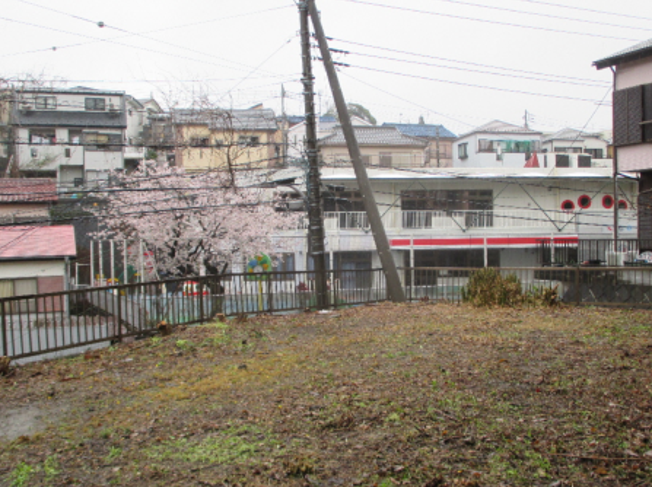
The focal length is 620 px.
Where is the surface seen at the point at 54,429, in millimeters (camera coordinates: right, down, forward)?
(-2498, 1717, 5842)

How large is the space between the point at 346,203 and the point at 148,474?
28037mm

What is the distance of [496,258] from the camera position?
105ft

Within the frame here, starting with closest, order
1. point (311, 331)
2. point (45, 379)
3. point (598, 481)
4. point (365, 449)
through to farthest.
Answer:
point (598, 481), point (365, 449), point (45, 379), point (311, 331)

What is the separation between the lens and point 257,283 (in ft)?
46.0

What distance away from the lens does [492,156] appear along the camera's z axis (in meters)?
40.0

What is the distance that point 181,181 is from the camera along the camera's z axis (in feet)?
100

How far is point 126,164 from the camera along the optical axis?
42415mm

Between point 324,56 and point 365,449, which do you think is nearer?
point 365,449

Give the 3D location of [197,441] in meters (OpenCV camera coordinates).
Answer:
(-1.04, 1.61, 5.11)

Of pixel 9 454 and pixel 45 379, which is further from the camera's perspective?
pixel 45 379

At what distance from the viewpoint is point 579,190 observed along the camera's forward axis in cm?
3151

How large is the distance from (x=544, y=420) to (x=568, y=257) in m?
26.4

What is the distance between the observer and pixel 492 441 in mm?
4610

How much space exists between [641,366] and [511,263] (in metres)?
25.9

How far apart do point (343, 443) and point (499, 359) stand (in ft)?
11.2

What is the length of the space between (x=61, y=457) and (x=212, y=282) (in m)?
7.90

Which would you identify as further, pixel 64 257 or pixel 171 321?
pixel 64 257

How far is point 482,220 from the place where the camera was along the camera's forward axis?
3110 cm

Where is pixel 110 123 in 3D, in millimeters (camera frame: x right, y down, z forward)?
(-13945, -7789, 40954)

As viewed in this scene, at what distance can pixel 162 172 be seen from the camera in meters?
32.1

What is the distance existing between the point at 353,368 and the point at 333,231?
22570 mm

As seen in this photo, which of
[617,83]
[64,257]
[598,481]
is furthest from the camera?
[64,257]
